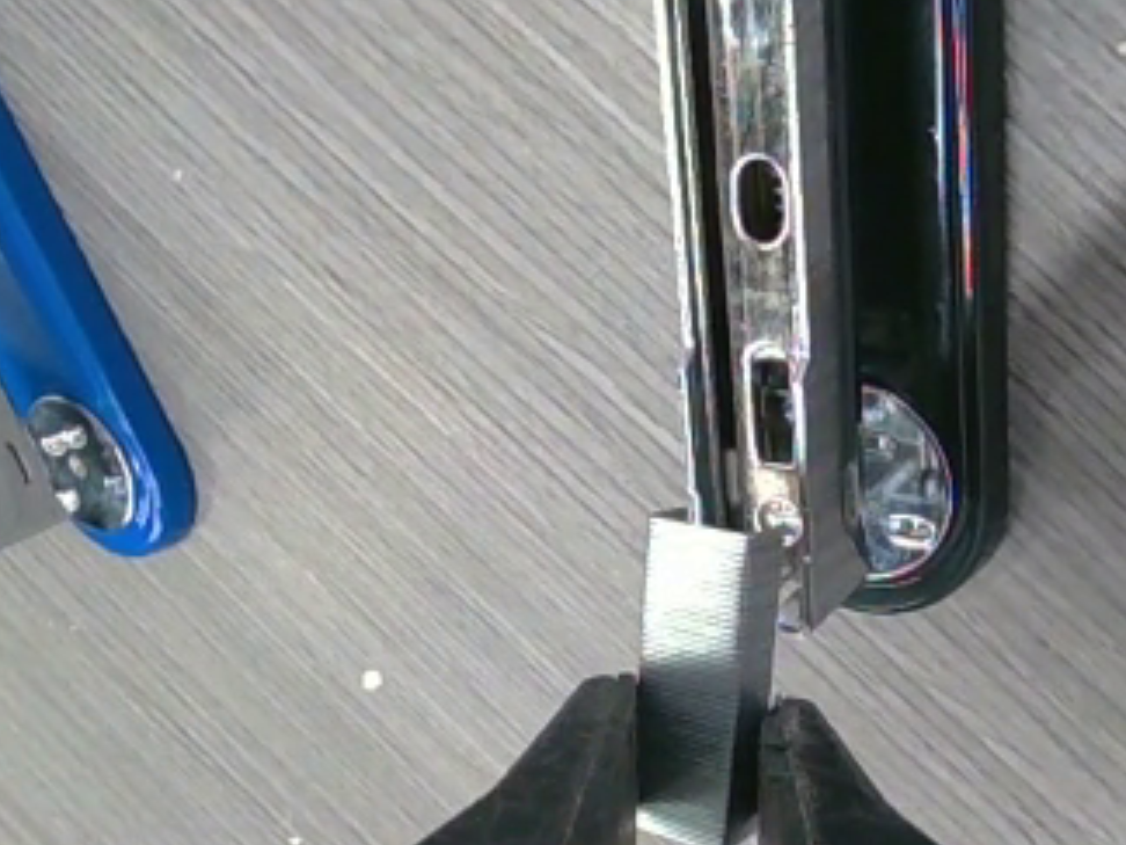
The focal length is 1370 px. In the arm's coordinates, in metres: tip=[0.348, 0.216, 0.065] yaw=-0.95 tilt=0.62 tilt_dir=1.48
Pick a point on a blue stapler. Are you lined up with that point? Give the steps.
Blue stapler: at (26, 419)
Where the gripper would land if it went straight down: (695, 719)
Error right in the image: about -0.169 m
Error up in the image: about -0.013 m, after correcting for the viewing angle (in raw pixels, the point is above the landing spot)
Image right, in the arm's axes = (cos(yaw), sin(yaw)) = (cos(-0.95), sin(-0.95)) = (0.582, -0.813)
Image up, in the arm's axes = (-sin(yaw), cos(yaw)) = (0.813, 0.582)
Move = error right * image right + error up * image up = -0.169 * (0.582, -0.813) + (-0.013) * (0.813, 0.582) = (-0.109, 0.130) m
Goal = tip + move = (0.348, 0.216) + (-0.109, 0.130) = (0.239, 0.346) m
Length of the move = sqrt((-0.109)^2 + 0.130^2) = 0.170 m
Lined up (within 0.02 m)? 0.170 >= 0.02, so no
